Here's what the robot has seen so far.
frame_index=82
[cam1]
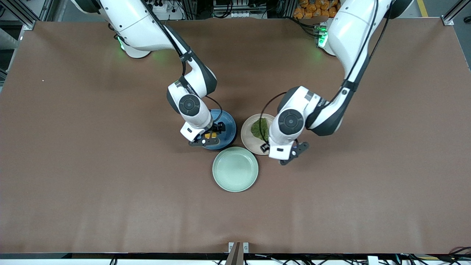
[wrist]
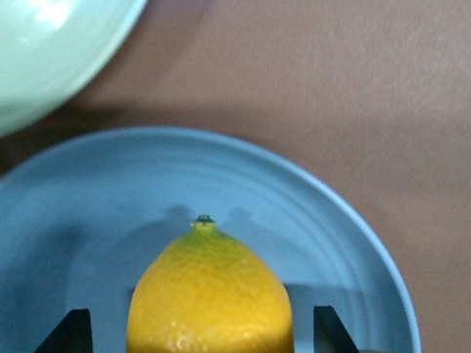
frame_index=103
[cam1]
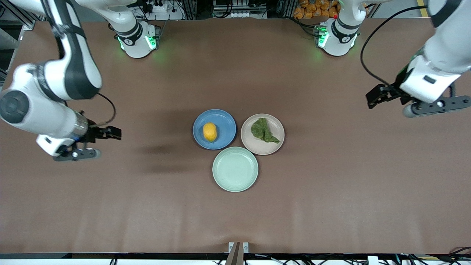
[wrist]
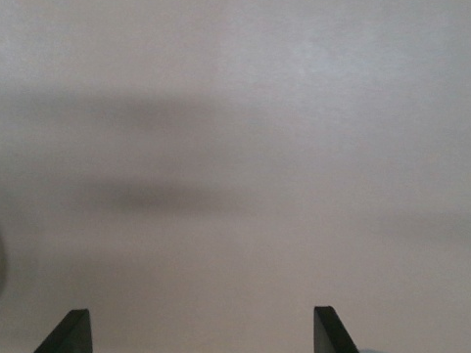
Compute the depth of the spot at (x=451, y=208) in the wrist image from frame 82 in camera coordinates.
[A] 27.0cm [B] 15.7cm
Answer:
[B]
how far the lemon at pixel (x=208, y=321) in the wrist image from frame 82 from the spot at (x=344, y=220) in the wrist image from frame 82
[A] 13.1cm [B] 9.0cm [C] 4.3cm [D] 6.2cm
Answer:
[D]
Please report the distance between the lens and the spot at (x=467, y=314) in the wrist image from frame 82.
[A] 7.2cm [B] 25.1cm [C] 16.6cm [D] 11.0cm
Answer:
[C]
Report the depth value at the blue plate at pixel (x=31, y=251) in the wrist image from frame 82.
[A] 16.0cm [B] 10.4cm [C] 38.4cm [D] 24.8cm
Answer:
[A]
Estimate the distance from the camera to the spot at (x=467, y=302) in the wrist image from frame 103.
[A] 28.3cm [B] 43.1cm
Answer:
[B]
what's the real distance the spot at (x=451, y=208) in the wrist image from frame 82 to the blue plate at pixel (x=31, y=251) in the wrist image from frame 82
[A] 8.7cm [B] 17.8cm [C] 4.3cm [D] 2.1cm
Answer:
[B]
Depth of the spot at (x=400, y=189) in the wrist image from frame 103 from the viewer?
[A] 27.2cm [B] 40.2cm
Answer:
[B]
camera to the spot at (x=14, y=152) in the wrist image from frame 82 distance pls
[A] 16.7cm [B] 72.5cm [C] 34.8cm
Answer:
[A]
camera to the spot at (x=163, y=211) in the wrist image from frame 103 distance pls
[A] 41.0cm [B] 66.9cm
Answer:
[A]
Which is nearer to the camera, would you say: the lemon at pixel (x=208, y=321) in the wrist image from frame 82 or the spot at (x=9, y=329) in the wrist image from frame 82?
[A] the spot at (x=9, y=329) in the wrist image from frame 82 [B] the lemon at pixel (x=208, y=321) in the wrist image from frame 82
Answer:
[B]
